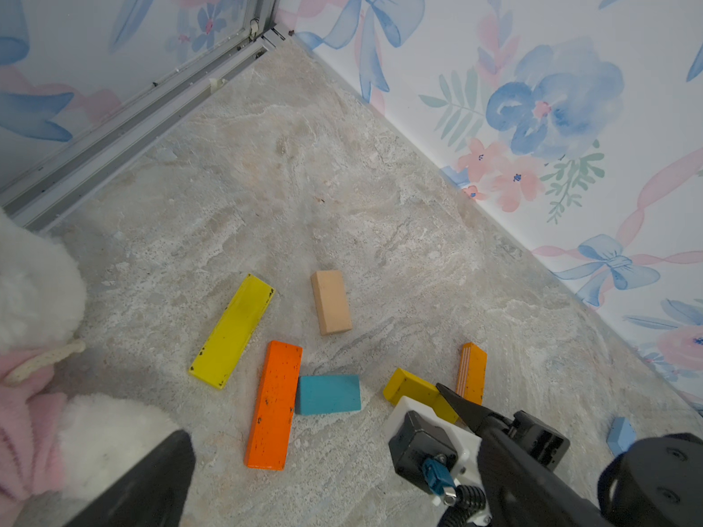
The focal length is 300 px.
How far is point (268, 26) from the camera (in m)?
0.449
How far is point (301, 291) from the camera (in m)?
0.300
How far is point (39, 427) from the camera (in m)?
0.151
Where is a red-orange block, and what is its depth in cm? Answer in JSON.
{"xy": [280, 379], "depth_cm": 25.0}
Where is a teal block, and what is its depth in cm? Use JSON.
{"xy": [324, 393], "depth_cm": 26.3}
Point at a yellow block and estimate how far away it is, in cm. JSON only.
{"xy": [220, 352], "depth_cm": 23.5}
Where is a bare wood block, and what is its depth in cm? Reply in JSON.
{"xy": [327, 280], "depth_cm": 30.1}
